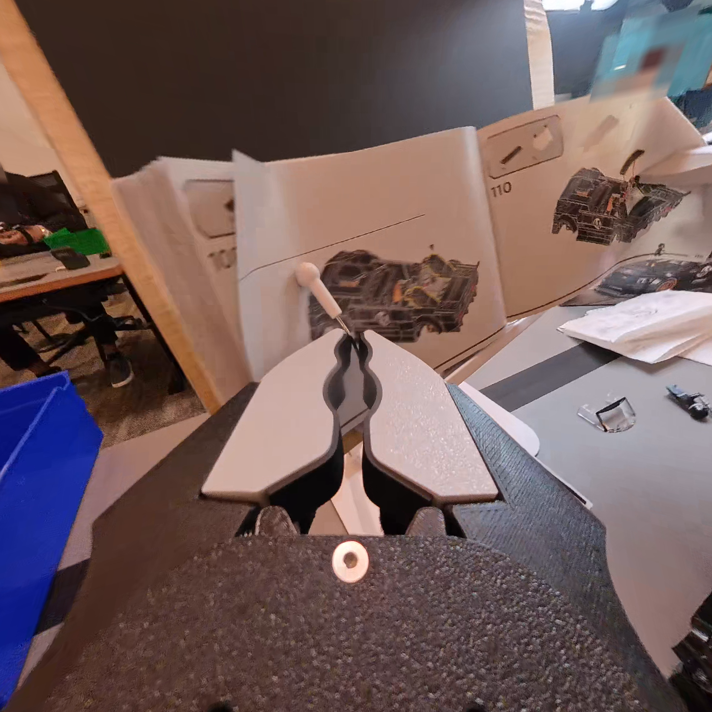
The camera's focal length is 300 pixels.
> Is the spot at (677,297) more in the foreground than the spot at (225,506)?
no
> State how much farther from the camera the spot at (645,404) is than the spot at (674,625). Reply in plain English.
I'd say 149 millimetres.
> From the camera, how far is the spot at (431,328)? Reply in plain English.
It's 170 millimetres away.
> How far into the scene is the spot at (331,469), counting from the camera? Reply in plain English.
That's 71 millimetres.
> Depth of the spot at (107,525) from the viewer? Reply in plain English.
Close to 279 millimetres.
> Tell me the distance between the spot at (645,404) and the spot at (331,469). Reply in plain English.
My estimate is 443 millimetres.
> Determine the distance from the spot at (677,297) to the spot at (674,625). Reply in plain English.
Somewhere around 433 millimetres.
